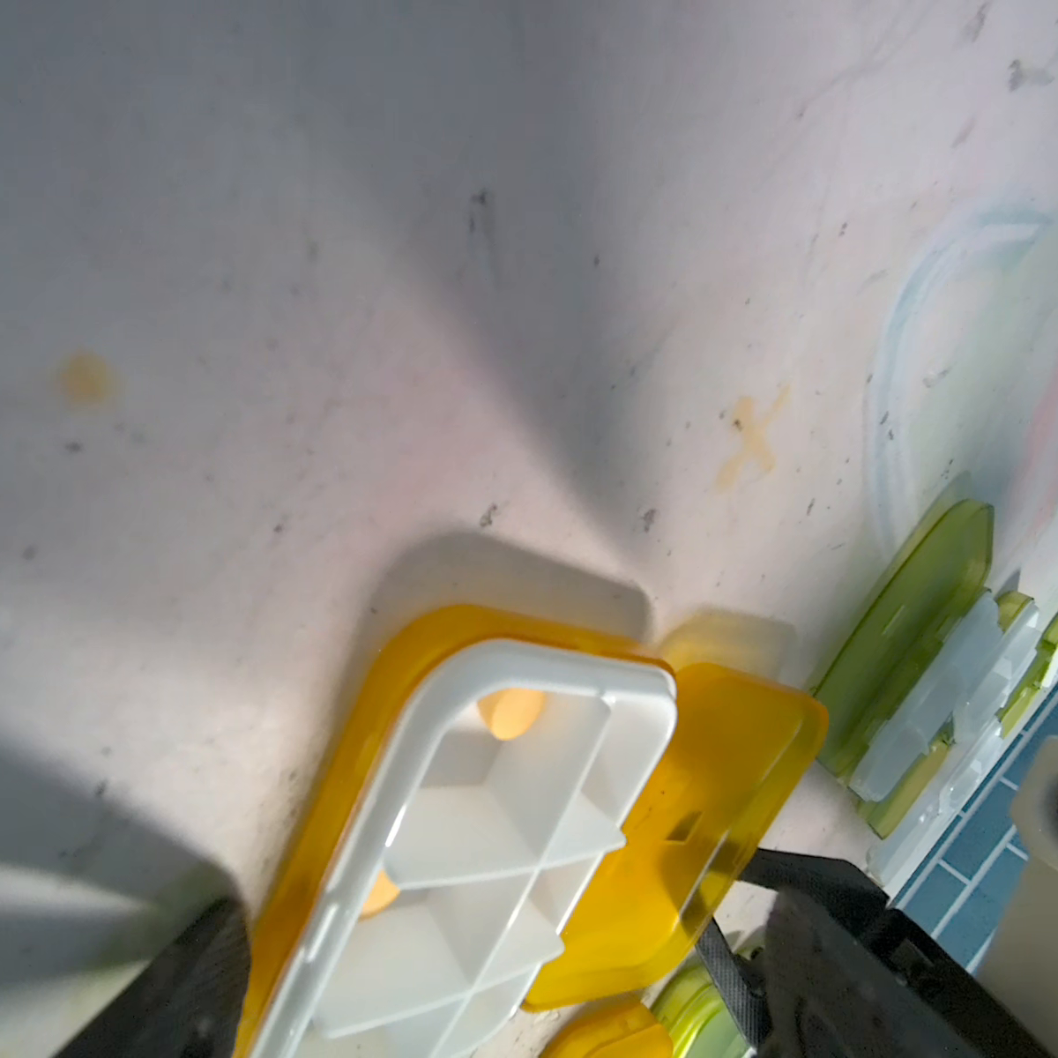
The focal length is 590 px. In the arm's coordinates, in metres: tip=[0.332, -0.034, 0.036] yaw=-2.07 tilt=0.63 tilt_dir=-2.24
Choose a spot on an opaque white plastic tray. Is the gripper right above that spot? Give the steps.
Opaque white plastic tray: pixel (487, 879)
Where the gripper would land: (493, 883)
Gap right in the picture ≈ -0.001 m
Gap up in the picture ≈ 0.002 m
Picture right, in the arm's axes = (cos(yaw), sin(yaw)) = (cos(-2.07), sin(-2.07)) = (-0.479, -0.878)
Picture up, in the arm's axes = (-sin(yaw), cos(yaw)) = (0.878, -0.479)
Move = gap right × picture right + gap up × picture up = -0.001 × (-0.479, -0.878) + 0.002 × (0.878, -0.479) = (0.002, 0.000) m
New position = tip + move = (0.332, -0.034) + (0.002, 0.000) = (0.334, -0.034) m
Distance to move = √(0.002² + 0.000²) = 0.002 m
Lined up (within 0.02 m)? 0.002 < 0.02, so yes
